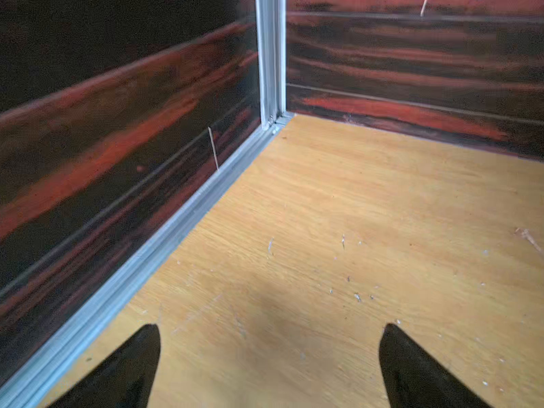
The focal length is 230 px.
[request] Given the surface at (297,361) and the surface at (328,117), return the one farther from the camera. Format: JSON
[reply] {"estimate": "surface at (328,117)"}
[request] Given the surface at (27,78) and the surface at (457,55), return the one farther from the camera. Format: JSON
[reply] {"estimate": "surface at (457,55)"}
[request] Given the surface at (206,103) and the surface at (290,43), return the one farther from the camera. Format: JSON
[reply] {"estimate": "surface at (290,43)"}
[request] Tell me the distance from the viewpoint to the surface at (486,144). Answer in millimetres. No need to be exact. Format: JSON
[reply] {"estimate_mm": 388}
